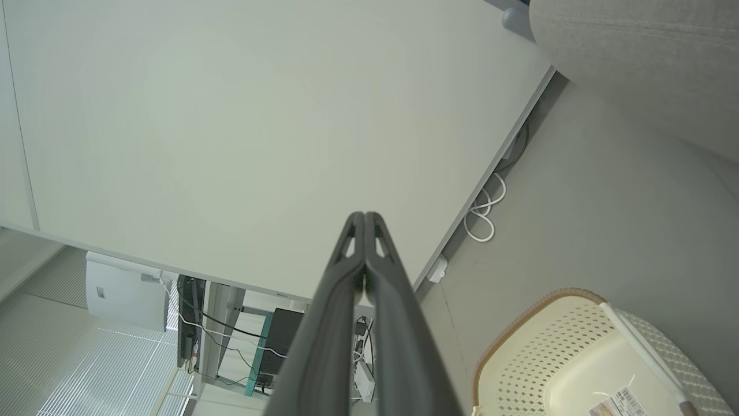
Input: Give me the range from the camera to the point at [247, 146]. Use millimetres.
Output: about 697 millimetres
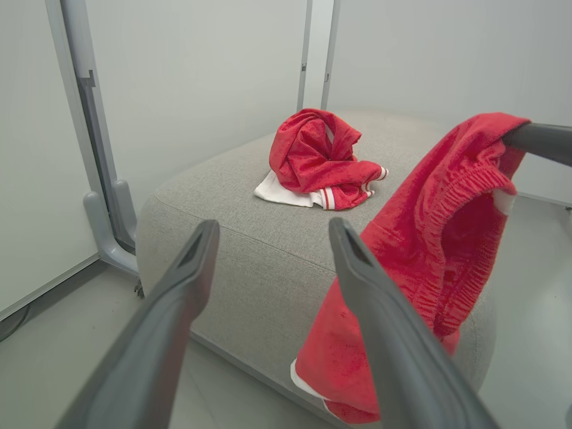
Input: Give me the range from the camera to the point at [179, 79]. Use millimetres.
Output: about 790 millimetres
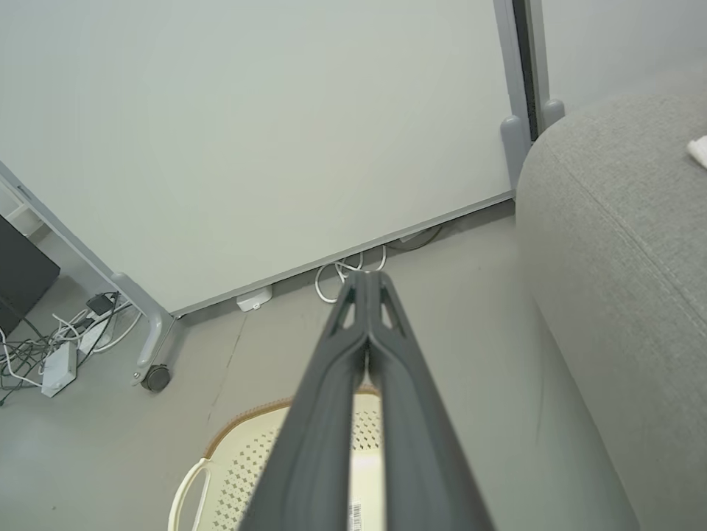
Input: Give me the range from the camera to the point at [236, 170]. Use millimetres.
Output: about 733 millimetres
